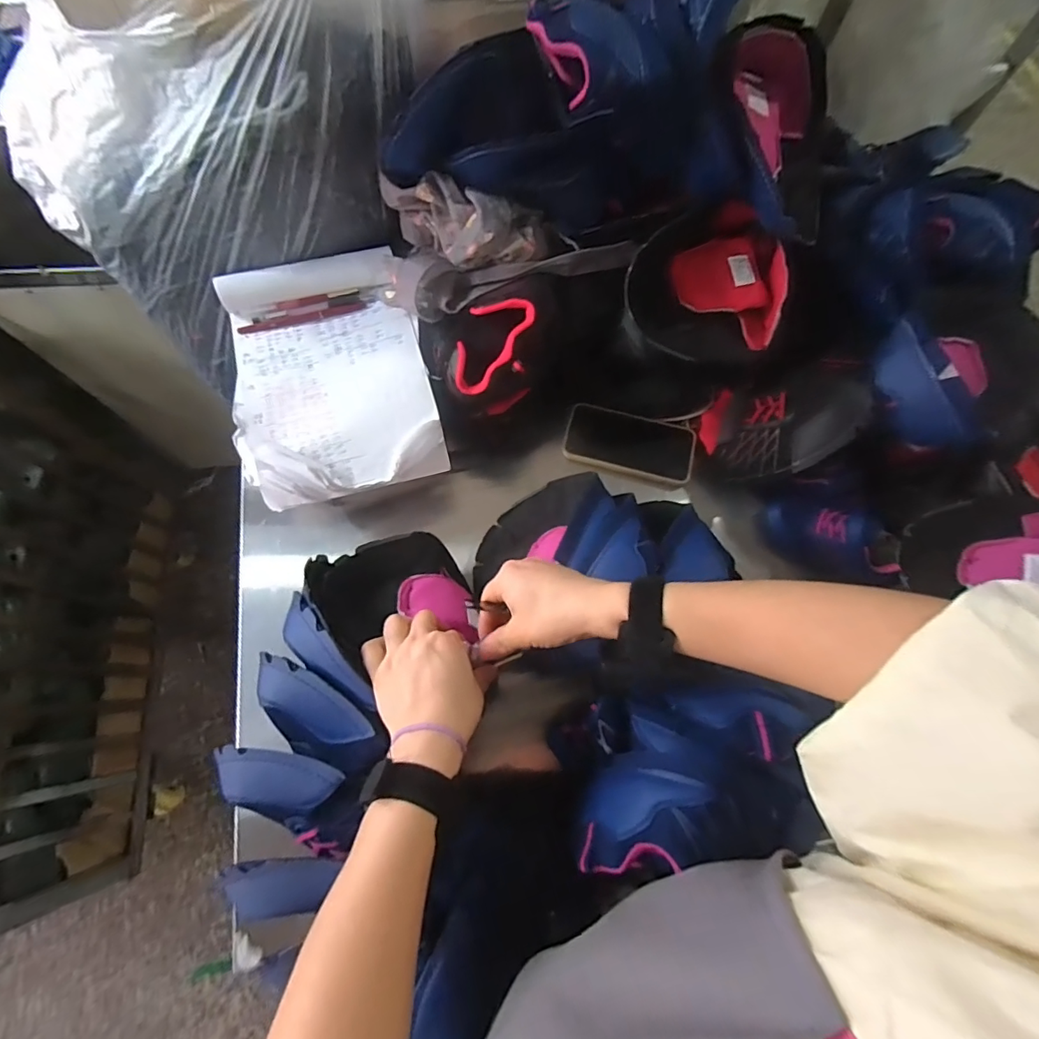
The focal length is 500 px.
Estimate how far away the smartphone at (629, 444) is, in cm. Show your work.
Edges: (565, 430), (693, 460)
Actual span parallel to the image plane ≈ 16.4 cm
Apparent span = √((693 - 565)² + (460 - 430)²) = 131 px
Distance from the camera = focal length × actual span / apparent span = 500 × 16.4 / 131 = 62.6 cm
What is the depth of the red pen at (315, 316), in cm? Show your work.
Edges: (237, 331), (372, 301)
Actual span parallel to the image plane ≈ 15.6 cm
Apparent span = √((372 - 237)² + (331 - 301)²) = 138 px
Distance from the camera = focal length × actual span / apparent span = 500 × 15.6 / 138 = 56.5 cm
